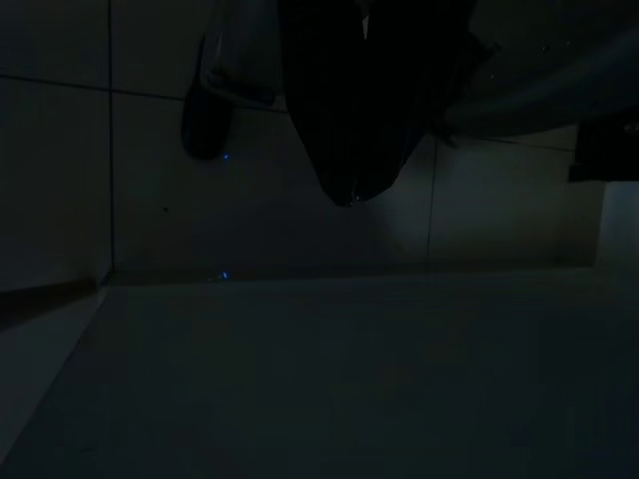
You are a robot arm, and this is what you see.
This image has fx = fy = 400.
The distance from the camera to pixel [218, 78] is 32.6 centimeters.
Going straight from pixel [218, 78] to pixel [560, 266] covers 83.7 centimeters.
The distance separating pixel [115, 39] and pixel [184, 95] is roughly 11.4 centimeters.
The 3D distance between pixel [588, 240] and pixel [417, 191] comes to 44.3 centimeters.
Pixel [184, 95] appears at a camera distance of 59.7 centimeters.
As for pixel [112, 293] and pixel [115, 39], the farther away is pixel [115, 39].
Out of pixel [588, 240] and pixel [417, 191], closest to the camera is pixel [417, 191].
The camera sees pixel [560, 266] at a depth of 86.9 centimeters.
